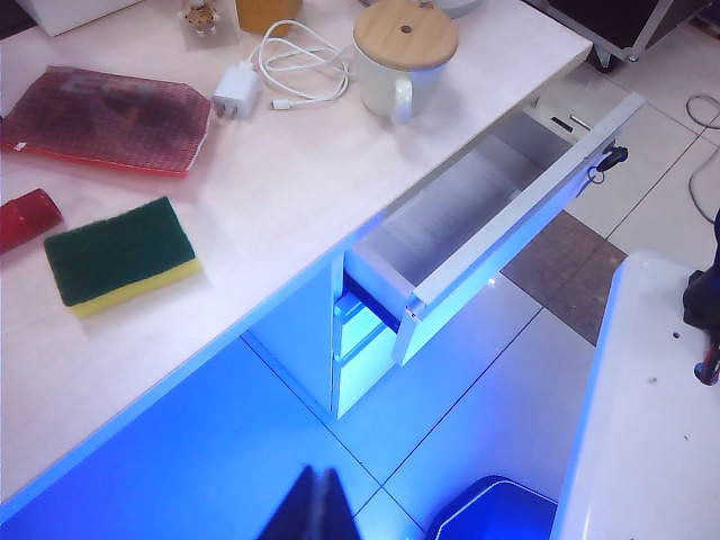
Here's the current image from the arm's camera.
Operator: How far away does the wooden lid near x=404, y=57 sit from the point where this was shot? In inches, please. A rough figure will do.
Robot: About 19 in
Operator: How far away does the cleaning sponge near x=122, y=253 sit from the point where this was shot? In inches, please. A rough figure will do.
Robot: About 16 in
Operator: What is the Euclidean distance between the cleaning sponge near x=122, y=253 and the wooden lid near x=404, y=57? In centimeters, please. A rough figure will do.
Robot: About 31 cm
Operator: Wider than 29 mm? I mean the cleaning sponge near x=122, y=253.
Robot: Yes
